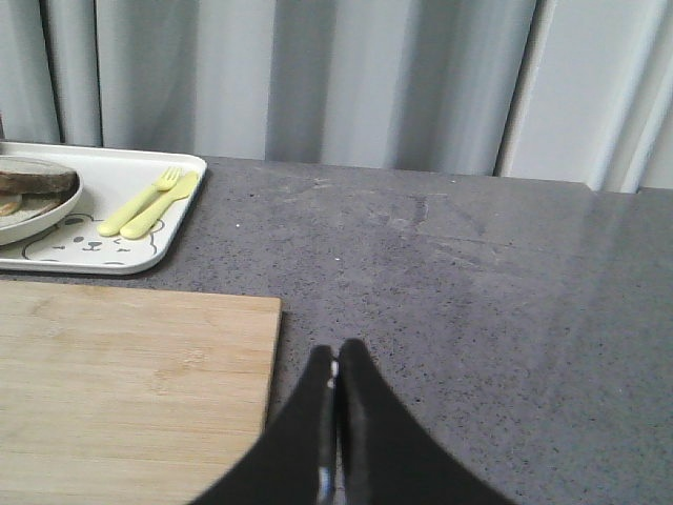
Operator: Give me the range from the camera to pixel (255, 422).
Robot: I'd estimate 305 mm.
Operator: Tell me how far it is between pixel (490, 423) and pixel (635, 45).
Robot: Estimated: 520 mm.
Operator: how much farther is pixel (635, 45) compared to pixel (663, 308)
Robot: 151 mm more distance.
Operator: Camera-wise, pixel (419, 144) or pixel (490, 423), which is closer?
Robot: Pretty sure it's pixel (490, 423).
